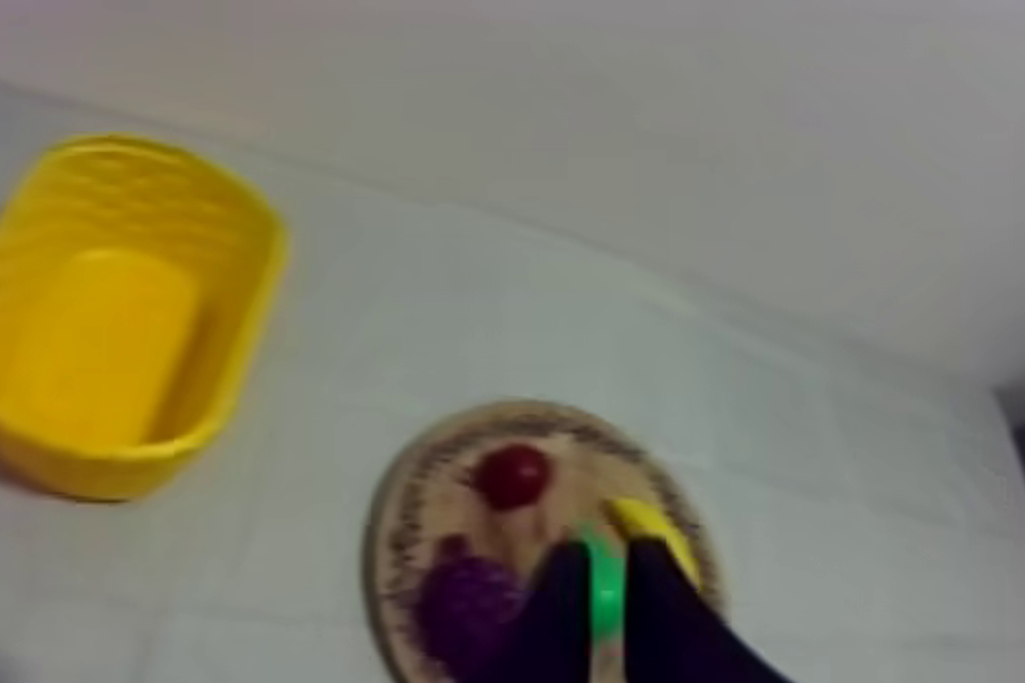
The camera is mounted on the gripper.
(1) To set a sponge in the same half of the image as the basket seen at x=109, y=298, should the robot put it in the right or left half?
Solution: left
(2) Set down on a tray, which would leave more free space on it, the basket seen at x=109, y=298 or the small red fruit seen at x=511, y=478?
Solution: the small red fruit
(3) If the camera can't move and both are equally far away, which of the basket seen at x=109, y=298 or the small red fruit seen at x=511, y=478 would need a more wide-angle setting to fill the picture?
Solution: the basket
(4) Is the basket seen at x=109, y=298 lost if only the right half of the frame is kept?
Solution: yes
